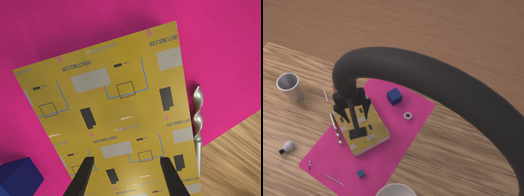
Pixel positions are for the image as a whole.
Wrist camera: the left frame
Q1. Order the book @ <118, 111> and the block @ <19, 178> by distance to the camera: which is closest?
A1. the book

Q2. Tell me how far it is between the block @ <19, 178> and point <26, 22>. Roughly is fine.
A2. 17 cm

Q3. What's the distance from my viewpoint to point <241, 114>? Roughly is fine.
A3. 16 cm

